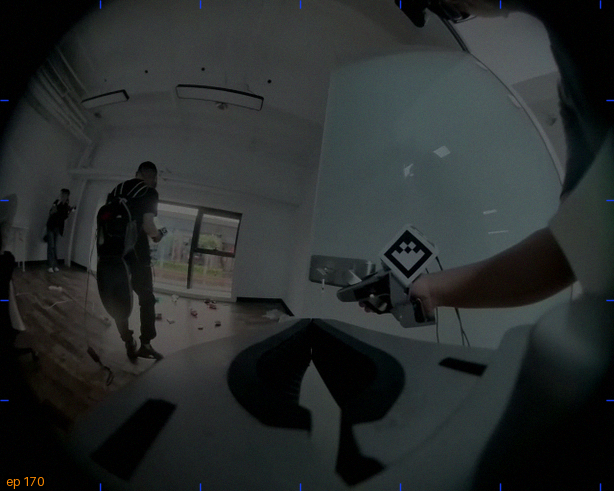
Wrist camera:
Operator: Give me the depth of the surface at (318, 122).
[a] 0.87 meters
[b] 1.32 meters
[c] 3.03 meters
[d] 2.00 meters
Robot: d
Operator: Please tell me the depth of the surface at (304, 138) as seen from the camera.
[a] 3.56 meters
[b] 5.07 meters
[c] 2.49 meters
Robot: c
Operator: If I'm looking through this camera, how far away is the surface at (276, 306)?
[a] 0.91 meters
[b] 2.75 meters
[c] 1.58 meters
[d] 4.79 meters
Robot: b
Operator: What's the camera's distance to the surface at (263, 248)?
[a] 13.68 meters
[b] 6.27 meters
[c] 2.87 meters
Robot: c
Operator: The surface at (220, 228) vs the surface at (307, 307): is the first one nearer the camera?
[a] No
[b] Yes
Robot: a
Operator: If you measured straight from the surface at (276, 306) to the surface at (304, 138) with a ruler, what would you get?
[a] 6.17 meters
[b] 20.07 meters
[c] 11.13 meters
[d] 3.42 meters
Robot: d
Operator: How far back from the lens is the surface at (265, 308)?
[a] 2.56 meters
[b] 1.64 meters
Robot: a
